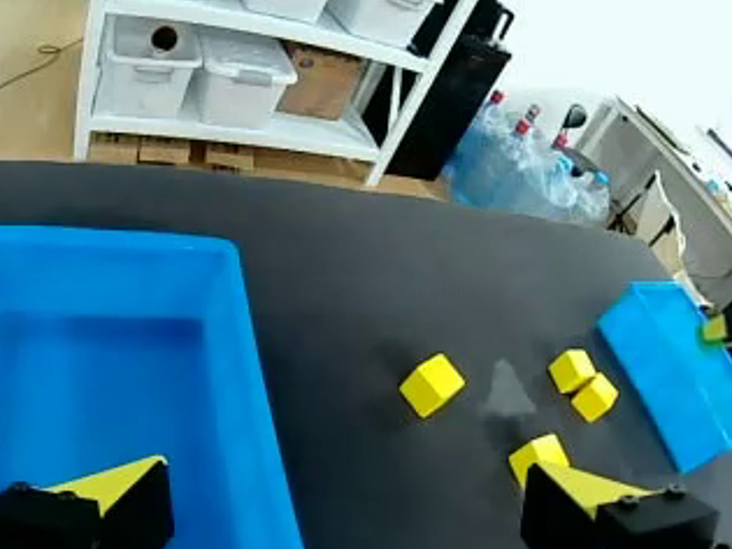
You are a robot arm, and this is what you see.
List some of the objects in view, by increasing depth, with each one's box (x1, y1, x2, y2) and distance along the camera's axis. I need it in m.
1. yellow cube: [509, 433, 569, 489]; 0.337 m
2. yellow cube: [400, 354, 465, 419]; 0.342 m
3. yellow cube: [572, 372, 618, 423]; 0.413 m
4. yellow cube: [548, 349, 597, 393]; 0.423 m
5. white plastic storage box: [98, 19, 202, 119]; 1.278 m
6. white plastic storage box: [195, 28, 297, 128]; 1.384 m
7. cardboard box: [277, 42, 363, 121]; 1.670 m
8. white metal shelf: [91, 102, 379, 163]; 1.785 m
9. plastic water bottle: [444, 91, 507, 184]; 1.921 m

